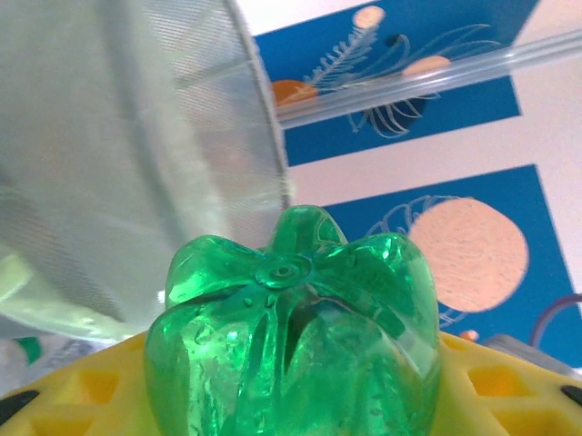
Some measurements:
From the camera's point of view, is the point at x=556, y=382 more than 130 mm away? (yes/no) No
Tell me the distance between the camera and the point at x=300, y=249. It's roughly 85 mm from the lens.
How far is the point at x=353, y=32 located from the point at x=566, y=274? About 631 mm, straight-line.
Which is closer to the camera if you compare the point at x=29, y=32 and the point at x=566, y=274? The point at x=29, y=32 is the nearer one.
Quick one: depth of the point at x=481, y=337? 727 mm from the camera.
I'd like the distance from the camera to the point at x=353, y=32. 635 mm from the camera.
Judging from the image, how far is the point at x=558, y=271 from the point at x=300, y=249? Straight line: 832 mm.
